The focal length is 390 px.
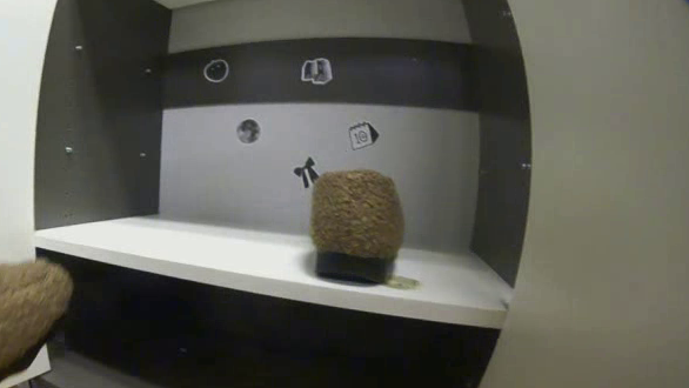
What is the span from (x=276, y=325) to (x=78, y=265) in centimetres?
30.0

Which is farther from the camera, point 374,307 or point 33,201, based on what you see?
point 33,201

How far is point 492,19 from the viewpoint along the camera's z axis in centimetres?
35.9

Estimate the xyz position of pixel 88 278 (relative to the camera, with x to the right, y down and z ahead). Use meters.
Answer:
(-0.321, 0.118, 0.386)

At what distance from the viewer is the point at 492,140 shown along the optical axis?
0.425 m

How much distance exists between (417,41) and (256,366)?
1.834 ft

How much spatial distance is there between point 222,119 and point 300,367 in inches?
16.77

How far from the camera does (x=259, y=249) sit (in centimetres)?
37.0

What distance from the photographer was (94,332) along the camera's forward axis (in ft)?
1.283

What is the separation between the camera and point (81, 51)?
377 mm

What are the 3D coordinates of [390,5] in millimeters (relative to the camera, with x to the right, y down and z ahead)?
(100, -333, 526)

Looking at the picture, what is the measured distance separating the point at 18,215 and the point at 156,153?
290mm

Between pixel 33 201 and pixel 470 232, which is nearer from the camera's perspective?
pixel 33 201

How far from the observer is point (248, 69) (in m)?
0.550

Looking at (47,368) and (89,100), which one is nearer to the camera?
(47,368)

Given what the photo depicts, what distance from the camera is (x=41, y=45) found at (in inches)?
11.97

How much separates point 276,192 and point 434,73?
309mm

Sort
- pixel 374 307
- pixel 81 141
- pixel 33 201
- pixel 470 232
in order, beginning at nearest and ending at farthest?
pixel 374 307 → pixel 33 201 → pixel 81 141 → pixel 470 232

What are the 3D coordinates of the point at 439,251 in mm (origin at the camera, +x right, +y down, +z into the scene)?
(124, 77, 469)

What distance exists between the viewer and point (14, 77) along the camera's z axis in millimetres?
273

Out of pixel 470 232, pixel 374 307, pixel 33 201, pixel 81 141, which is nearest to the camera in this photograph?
pixel 374 307

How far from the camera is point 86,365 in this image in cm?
32.5

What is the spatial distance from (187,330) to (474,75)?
0.597 m
